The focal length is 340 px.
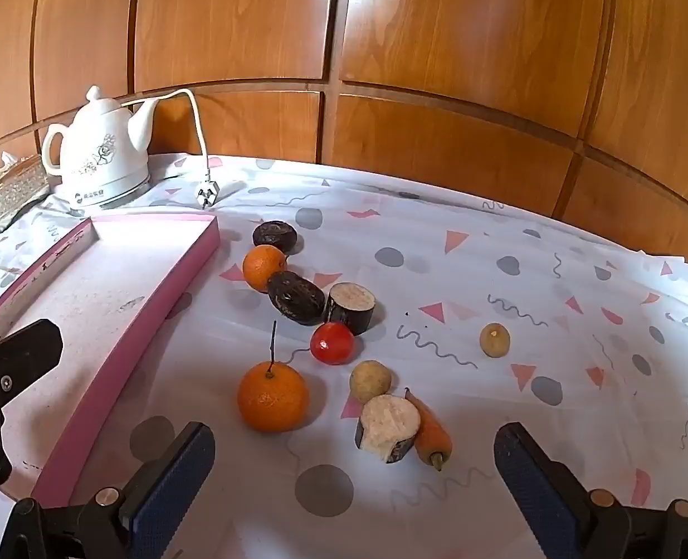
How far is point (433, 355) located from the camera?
250mm

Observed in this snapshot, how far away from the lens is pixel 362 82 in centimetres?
43.9

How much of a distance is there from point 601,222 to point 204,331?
0.597 metres

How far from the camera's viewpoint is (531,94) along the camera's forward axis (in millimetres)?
389

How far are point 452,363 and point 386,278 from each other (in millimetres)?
113

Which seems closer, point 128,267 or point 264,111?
point 128,267

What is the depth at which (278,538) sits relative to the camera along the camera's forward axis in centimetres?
12.8

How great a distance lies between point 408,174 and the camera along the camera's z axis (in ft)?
1.648

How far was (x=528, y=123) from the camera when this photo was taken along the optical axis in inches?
16.43

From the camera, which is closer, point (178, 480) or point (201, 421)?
point (178, 480)

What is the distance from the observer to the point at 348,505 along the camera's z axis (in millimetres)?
148

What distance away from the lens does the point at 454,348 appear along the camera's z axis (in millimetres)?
258

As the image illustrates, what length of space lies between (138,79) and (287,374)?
24.52 inches

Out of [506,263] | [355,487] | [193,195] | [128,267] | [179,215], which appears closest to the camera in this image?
[355,487]

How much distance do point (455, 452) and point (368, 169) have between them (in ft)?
1.412

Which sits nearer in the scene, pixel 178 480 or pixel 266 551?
pixel 178 480

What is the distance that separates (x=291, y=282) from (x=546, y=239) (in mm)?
391

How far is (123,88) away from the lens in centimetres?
48.0

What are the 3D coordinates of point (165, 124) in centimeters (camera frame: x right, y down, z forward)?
(-31.7, -28.7, 51.2)

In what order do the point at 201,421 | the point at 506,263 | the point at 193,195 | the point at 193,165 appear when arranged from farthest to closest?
the point at 193,165
the point at 193,195
the point at 506,263
the point at 201,421

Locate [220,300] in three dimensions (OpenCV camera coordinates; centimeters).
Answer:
(-10.1, 1.6, 26.8)

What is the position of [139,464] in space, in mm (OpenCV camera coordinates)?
(-116, 99, 146)

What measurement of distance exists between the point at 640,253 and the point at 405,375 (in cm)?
50.1
